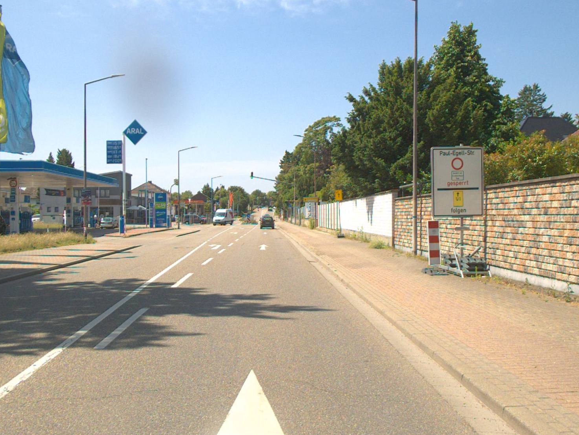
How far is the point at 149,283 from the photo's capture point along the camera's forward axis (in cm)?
1406

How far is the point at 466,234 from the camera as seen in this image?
1709 cm

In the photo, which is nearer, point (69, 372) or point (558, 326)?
point (69, 372)

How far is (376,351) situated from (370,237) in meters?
24.4

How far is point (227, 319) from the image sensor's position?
30.3 ft

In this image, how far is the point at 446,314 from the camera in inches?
371

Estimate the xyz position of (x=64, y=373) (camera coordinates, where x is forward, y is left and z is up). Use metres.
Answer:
(6.15, 2.21, -1.45)

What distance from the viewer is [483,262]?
48.4 ft

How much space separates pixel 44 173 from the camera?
43520 millimetres

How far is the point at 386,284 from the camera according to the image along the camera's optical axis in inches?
533

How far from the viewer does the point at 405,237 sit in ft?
80.0

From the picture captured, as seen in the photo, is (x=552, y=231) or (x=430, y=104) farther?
(x=430, y=104)

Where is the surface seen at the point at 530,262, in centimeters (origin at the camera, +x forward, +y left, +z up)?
(1304, -488, -87)

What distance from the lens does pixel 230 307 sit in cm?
1050

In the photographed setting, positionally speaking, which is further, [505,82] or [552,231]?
[505,82]

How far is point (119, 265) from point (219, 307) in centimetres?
1063

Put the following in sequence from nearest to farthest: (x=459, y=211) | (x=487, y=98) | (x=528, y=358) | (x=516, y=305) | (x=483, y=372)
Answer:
(x=483, y=372) → (x=528, y=358) → (x=516, y=305) → (x=459, y=211) → (x=487, y=98)

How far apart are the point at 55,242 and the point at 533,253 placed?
2403cm

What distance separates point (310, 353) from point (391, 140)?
78.1 ft

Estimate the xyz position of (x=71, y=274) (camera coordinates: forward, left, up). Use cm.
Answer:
(1714, 596, -149)

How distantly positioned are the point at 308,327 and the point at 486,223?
8.31m

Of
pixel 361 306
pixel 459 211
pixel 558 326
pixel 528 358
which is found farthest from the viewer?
pixel 459 211

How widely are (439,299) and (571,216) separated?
9.08ft
